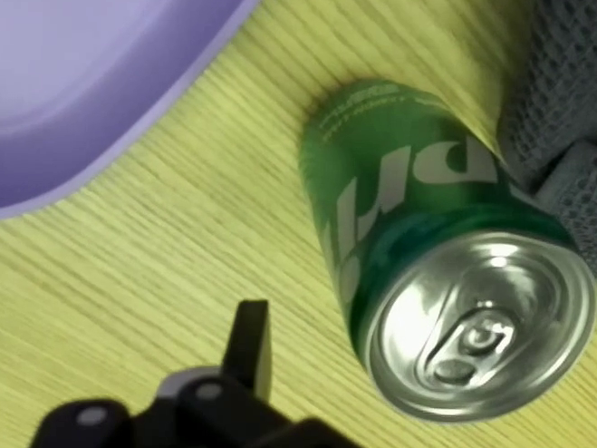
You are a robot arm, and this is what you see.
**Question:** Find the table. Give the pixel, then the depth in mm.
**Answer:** [101, 310], 255 millimeters

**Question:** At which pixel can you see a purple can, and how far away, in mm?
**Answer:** I can't spot any purple can.

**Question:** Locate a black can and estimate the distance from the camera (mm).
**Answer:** I can't answer that: there isn't a black can in the photo.

